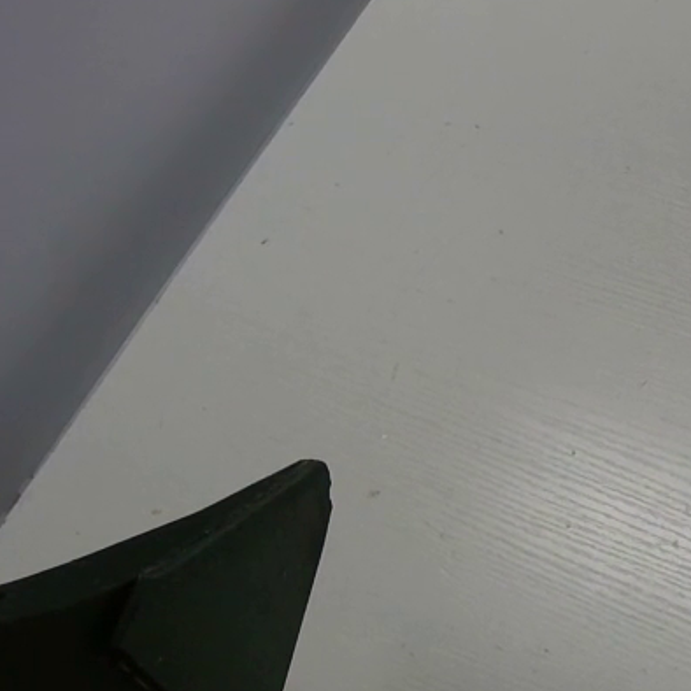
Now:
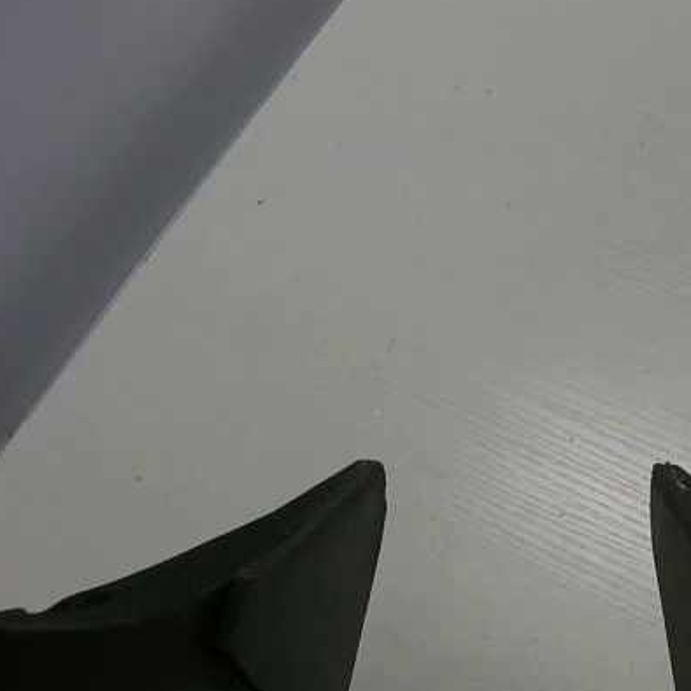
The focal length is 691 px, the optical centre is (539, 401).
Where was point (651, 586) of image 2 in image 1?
[658, 592]
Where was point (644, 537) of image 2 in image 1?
[649, 544]
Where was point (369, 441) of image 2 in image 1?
[375, 464]
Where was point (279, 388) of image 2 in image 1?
[288, 417]
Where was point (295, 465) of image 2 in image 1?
hidden
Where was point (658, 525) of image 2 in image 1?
on the gripper
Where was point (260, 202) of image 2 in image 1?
[263, 241]
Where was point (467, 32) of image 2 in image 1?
[454, 71]
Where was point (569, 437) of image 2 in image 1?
[570, 451]
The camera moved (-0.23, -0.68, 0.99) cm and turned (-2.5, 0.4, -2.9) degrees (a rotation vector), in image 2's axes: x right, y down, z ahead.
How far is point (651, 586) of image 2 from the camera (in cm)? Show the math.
In image 1: (658, 592)
Lens distortion: small
With the camera's turn undone = (658, 592) rotated by (2.5, -0.4, 2.9) degrees = (643, 565)
Disparity in y = 565 - 586 = -21 px
Pixels from centre = 565 - 401 = 164 px
Depth = (focal length × move down - pixels from centre × move ahead) / disparity = (691 × (-0.68) - 164 × 0.99) / (-21) = (-469.88 - 162.36) / (-21) = -632.24 / (-21) = 30.1 cm
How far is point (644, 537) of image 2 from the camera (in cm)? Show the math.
In image 1: (649, 544)
Lens distortion: small
With the camera's turn undone = (649, 544) rotated by (2.5, -0.4, 2.9) degrees = (637, 518)
Disparity in y = 518 - 537 = -19 px
Pixels from centre = 518 - 401 = 117 px
Depth = (focal length × move down - pixels from centre × move ahead) / disparity = (691 × (-0.68) - 117 × 0.99) / (-19) = (-469.88 - 115.83) / (-19) = -585.71 / (-19) = 30.8 cm
